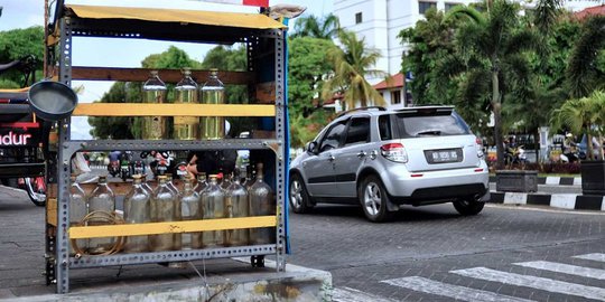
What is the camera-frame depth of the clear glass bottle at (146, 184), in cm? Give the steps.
Edges: (141, 174), (151, 195)
Real span parallel to the image plane ≈ 16.0 cm
Span in the image = √((151 - 141)² + (195 - 174)²) = 23 px
Focal length ≈ 690 px
Distance = focal length · real span / span in the image = 690 · 16.0 / 23 = 480.0 cm
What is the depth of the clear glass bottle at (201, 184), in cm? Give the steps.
Edges: (204, 172), (199, 194)
Real span parallel to the image plane ≈ 15.9 cm
Span in the image = √((204 - 199)² + (194 - 172)²) = 23 px
Distance = focal length · real span / span in the image = 690 · 15.9 / 23 = 477.0 cm
